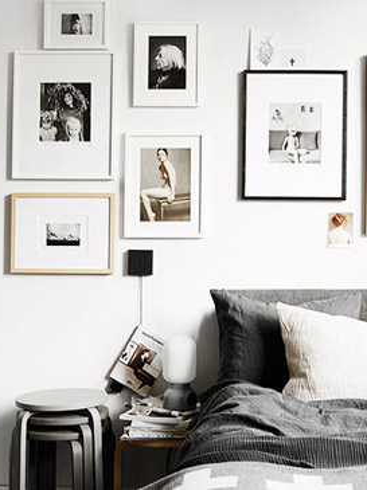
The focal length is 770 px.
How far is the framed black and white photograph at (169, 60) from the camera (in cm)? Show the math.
Edges: (165, 22), (165, 107)
Actual size ≈ 36.6 cm
Apparent size = 107 - 22 = 85 px
Distance = focal length * actual size / apparent size = 770 * 36.6 / 85 = 331.6 cm
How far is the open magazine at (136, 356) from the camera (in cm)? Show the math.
Edges: (155, 335), (124, 388)
Actual size ≈ 26.4 cm
Apparent size = sqrt((155 - 124)^2 + (388 - 335)^2) = 61 px
Distance = focal length * actual size / apparent size = 770 * 26.4 / 61 = 333.2 cm
